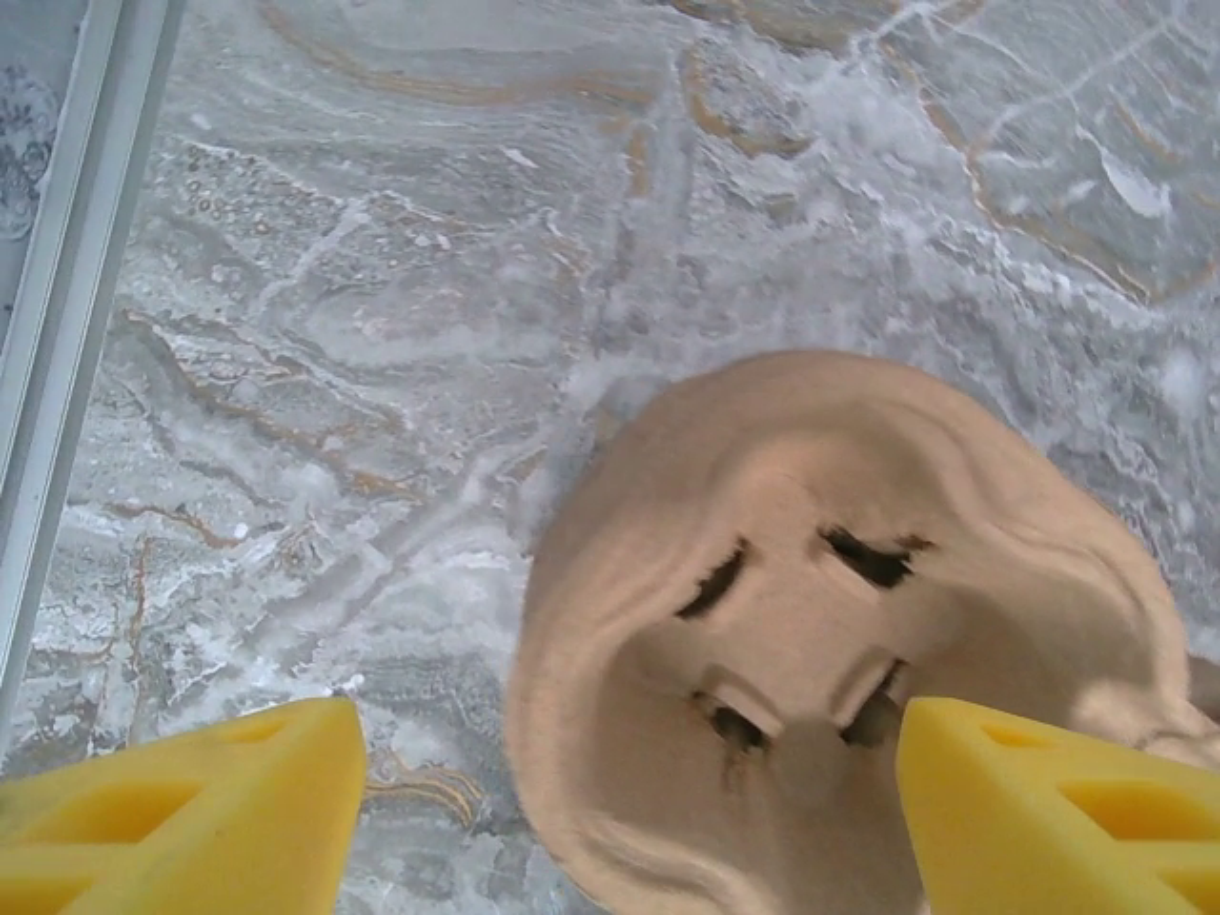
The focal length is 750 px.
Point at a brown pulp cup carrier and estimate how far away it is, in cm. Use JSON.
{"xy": [814, 542], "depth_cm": 16.0}
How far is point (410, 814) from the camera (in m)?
0.250
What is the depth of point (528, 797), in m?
0.122
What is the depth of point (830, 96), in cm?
25.9
